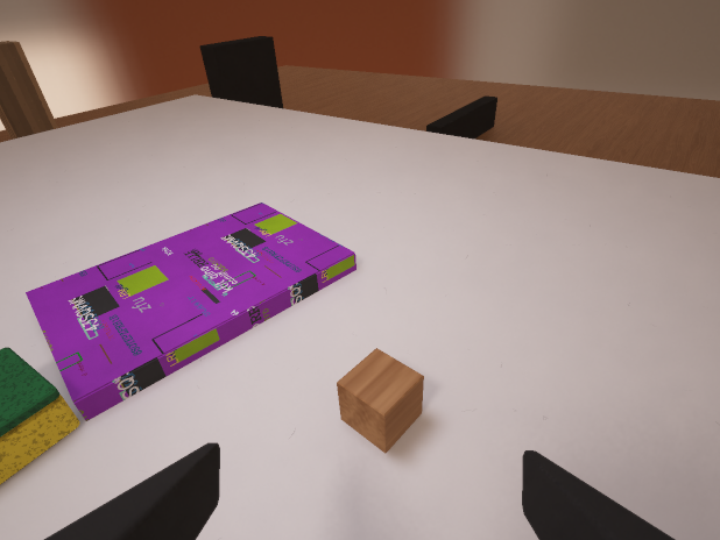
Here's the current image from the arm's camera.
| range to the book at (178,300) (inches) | 11 |
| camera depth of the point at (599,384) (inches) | 9 |
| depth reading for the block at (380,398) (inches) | 8 |
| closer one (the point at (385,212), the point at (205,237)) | point at (205,237) |
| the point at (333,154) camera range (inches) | 22 |
